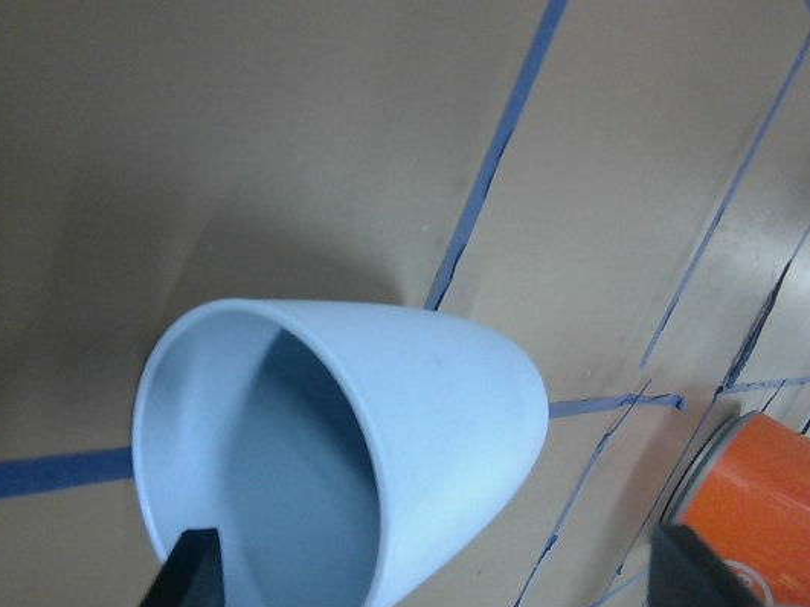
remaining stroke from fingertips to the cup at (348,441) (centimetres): 7.4
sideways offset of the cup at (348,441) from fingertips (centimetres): 2.4 left
